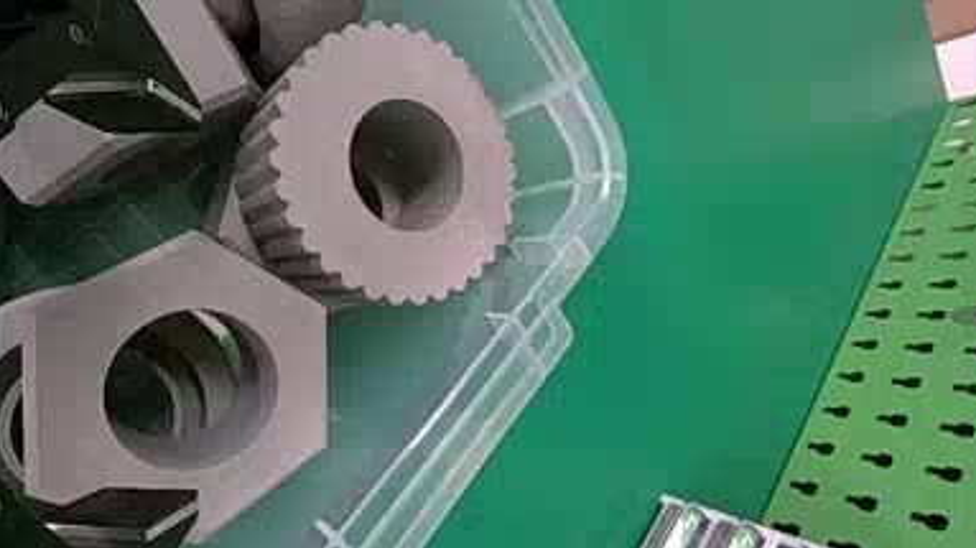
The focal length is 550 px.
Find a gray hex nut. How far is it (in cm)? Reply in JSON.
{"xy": [87, 454], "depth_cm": 15.3}
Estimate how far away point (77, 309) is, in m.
0.151
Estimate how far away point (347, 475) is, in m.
0.181
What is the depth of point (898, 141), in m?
0.737
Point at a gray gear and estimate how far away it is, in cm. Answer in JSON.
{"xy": [375, 172], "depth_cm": 25.3}
